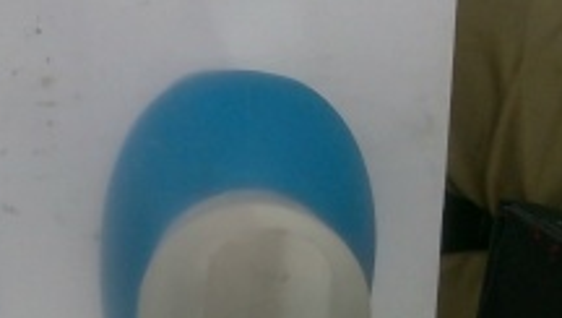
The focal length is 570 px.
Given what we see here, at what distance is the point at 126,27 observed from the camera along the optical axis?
0.245m

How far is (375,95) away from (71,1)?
142 millimetres

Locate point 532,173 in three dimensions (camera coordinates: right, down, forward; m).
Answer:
(0.166, 0.010, 0.418)

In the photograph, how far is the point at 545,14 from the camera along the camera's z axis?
395 millimetres

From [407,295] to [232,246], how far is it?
0.230 m

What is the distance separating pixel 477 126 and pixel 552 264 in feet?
1.130

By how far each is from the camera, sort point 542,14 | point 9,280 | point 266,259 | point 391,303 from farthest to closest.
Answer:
point 542,14, point 391,303, point 9,280, point 266,259

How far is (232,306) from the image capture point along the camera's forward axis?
0.230 ft

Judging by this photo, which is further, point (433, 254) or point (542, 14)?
point (542, 14)

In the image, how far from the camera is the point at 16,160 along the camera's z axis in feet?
0.778

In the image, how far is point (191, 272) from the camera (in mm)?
72

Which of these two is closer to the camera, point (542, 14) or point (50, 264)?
point (50, 264)

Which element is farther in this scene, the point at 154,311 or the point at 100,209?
the point at 100,209

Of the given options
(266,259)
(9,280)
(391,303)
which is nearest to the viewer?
(266,259)

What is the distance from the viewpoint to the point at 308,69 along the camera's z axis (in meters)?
0.266

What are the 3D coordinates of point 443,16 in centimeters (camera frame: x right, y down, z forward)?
(7.1, -6.3, 27.3)

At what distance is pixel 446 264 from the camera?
47.3 cm

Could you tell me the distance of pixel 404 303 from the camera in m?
0.284

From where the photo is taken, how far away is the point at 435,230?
0.282 meters

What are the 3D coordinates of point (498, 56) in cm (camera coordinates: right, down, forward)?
(13.7, -6.6, 39.9)

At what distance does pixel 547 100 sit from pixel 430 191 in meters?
0.161

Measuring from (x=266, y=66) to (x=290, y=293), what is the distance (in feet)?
0.657
